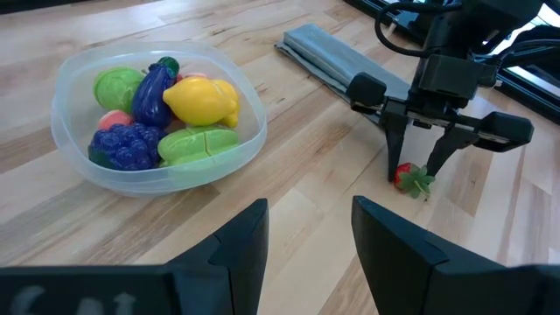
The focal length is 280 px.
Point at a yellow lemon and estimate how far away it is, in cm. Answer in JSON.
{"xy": [203, 99], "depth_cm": 24.8}
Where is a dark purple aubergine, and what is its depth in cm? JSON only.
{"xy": [152, 93], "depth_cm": 24.7}
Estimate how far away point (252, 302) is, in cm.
7.9
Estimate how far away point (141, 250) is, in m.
0.219
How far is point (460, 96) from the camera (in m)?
0.270
